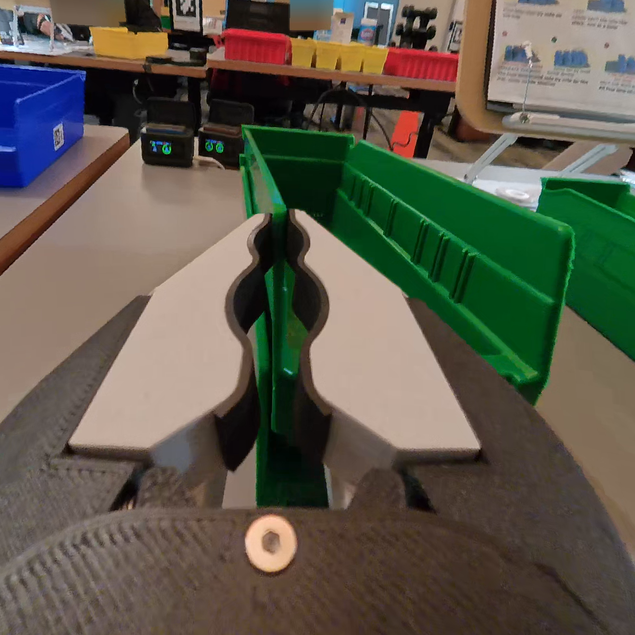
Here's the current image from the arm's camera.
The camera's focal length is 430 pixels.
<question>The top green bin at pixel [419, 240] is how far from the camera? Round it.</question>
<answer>Around 22 cm.</answer>
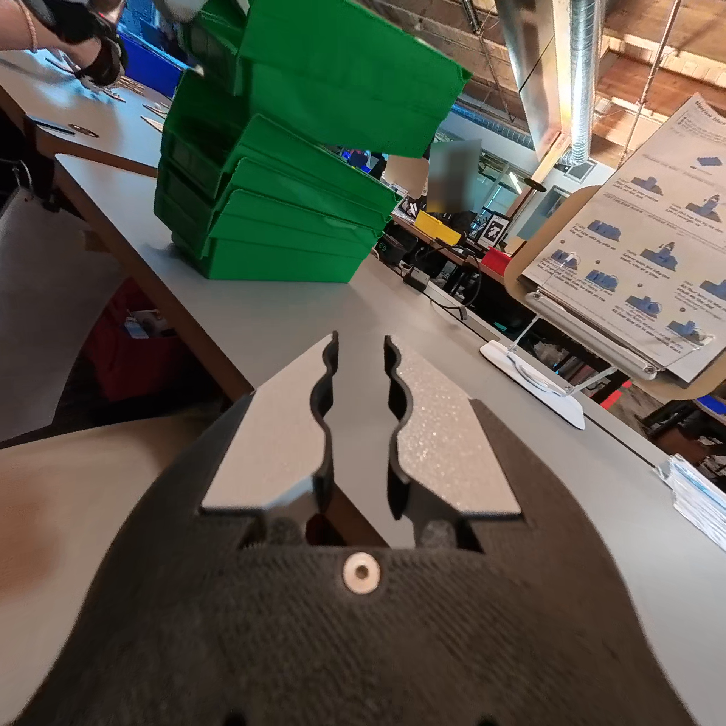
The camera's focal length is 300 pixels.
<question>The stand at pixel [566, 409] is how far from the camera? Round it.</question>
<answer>Around 57 cm.</answer>
